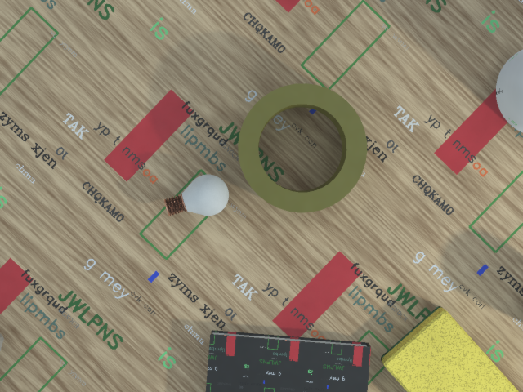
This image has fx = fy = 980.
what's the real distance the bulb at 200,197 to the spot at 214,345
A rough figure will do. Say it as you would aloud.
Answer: one hundred thirty-four millimetres
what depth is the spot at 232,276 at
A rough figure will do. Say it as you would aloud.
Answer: eight hundred ninety-six millimetres
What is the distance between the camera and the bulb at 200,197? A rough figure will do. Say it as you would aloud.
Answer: eight hundred fifty-seven millimetres
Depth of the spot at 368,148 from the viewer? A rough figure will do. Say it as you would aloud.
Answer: eight hundred ninety-two millimetres
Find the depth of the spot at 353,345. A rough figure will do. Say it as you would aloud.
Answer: eight hundred seventy-six millimetres
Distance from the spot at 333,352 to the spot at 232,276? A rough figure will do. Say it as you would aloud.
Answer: one hundred fourteen millimetres
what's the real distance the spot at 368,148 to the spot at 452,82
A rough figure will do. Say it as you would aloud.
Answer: ninety-six millimetres
